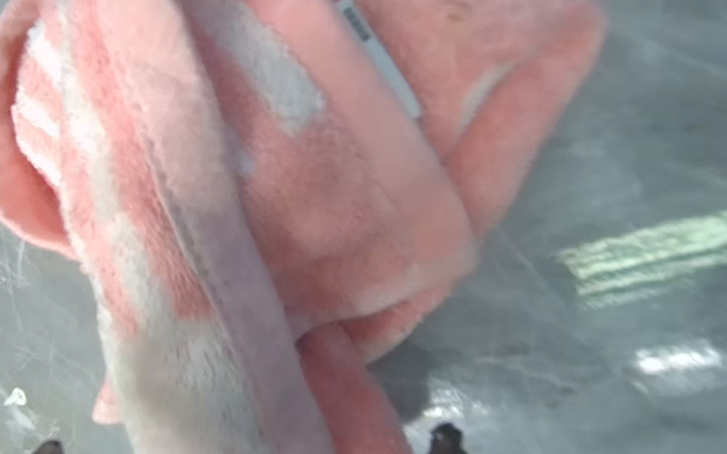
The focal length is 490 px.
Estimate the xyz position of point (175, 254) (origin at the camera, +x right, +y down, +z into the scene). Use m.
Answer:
(-0.039, 0.005, 0.095)

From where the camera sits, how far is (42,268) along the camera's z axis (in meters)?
0.179

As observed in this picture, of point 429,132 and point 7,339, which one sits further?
point 7,339

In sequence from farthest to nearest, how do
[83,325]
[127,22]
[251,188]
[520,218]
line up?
[83,325], [520,218], [251,188], [127,22]

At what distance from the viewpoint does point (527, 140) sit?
0.128m

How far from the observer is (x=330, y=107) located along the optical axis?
10.7 centimetres

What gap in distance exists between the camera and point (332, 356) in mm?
138

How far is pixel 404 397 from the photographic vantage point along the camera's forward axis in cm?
15.8

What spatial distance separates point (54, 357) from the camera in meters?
0.183

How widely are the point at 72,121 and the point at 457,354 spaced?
0.391 feet

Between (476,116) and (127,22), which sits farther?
(476,116)

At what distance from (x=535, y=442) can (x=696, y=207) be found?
69mm

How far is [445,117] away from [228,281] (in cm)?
6.1

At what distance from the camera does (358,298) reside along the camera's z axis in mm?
132

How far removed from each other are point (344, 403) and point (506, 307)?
5.1 cm

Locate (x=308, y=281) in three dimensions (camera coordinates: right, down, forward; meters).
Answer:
(-0.015, 0.012, 0.124)

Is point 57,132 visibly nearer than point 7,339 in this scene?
Yes

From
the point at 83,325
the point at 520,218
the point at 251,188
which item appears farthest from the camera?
the point at 83,325

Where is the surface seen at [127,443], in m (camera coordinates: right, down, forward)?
(-0.092, 0.079, 0.181)

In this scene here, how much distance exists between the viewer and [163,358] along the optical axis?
3.97 inches

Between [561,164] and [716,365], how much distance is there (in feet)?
0.182

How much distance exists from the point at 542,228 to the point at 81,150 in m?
0.118

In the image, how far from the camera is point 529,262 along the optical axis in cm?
14.7
